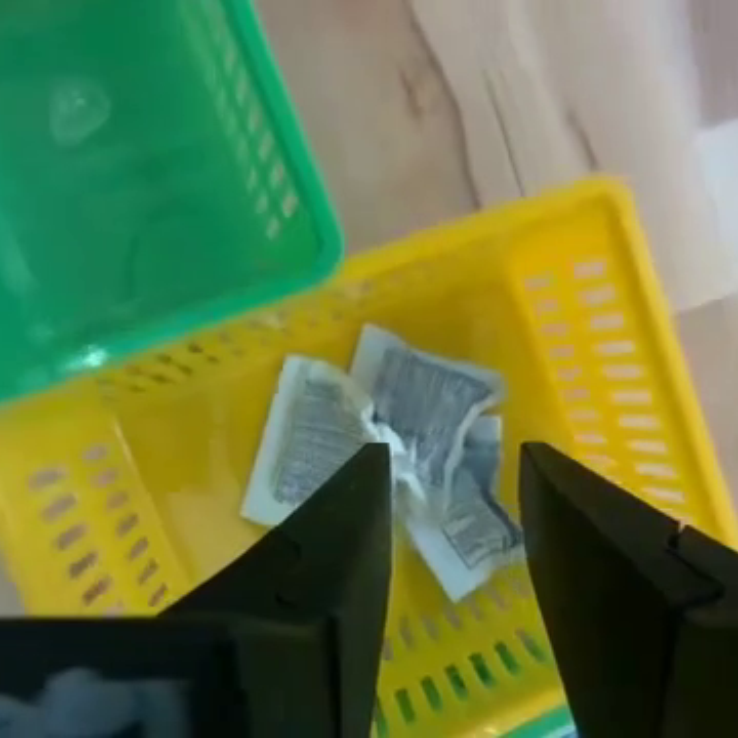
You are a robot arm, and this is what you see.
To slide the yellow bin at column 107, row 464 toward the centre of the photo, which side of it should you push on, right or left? Left
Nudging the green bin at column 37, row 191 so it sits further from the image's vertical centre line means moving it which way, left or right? Left
